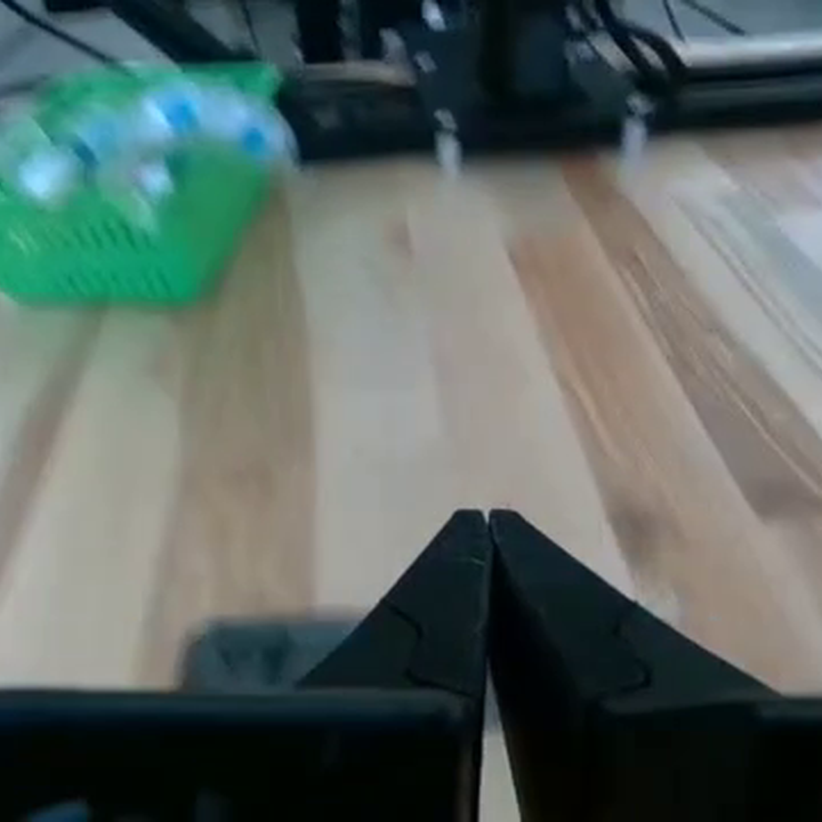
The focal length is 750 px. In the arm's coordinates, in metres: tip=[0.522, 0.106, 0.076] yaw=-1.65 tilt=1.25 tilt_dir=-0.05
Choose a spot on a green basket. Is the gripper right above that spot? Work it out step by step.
Green basket: at (67, 252)
Going straight down, the gripper lands at: (491, 802)
Error right in the picture ~ -0.154 m
Error up in the picture ~ 0.198 m
Picture right, in the arm's axes = (cos(yaw), sin(yaw)) = (cos(-1.65), sin(-1.65)) = (-0.079, -0.997)
Picture up, in the arm's axes = (-sin(yaw), cos(yaw)) = (0.997, -0.079)
Move = error right * picture right + error up * picture up = -0.154 * (-0.079, -0.997) + 0.198 * (0.997, -0.079) = (0.210, 0.138) m
Target = tip + move = (0.522, 0.106) + (0.210, 0.138) = (0.732, 0.244) m
Distance to move = sqrt(0.210**2 + 0.138**2) = 0.251 m
Lined up (within 0.02 m)? 0.251 >= 0.02, so no
